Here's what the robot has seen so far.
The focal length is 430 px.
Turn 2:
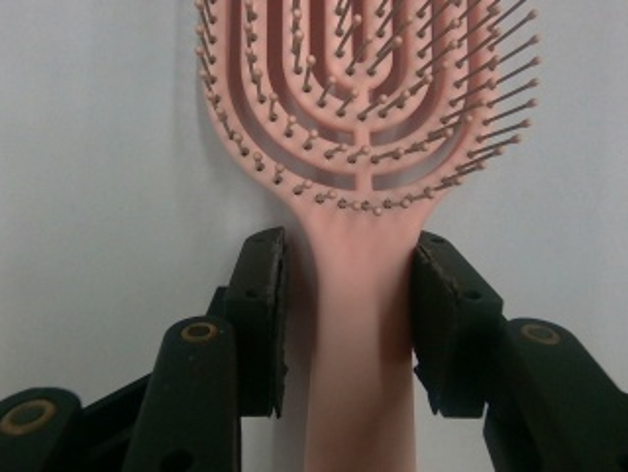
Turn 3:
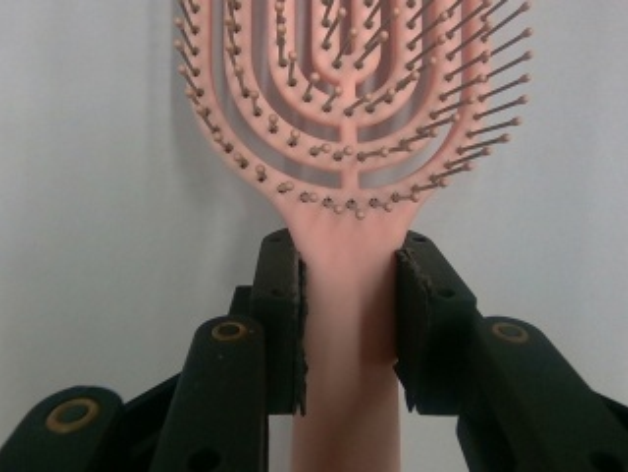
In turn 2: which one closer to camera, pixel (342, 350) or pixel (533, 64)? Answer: Pixel (342, 350).
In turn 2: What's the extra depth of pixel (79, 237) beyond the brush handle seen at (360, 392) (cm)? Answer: 2.5 cm.
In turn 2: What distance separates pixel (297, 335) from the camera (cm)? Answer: 9.4 cm.
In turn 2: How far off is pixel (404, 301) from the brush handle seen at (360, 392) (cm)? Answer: 1.9 cm.
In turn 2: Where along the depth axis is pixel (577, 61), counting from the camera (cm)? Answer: 10.9 cm.
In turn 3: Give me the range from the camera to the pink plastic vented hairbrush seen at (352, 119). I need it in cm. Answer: 8.5 cm.
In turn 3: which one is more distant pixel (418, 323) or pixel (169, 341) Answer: Pixel (169, 341).
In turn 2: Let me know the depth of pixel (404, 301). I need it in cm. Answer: 8.3 cm.
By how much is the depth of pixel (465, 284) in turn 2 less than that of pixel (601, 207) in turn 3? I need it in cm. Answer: 5.2 cm.
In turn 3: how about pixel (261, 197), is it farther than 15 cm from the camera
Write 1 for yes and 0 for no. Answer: 0
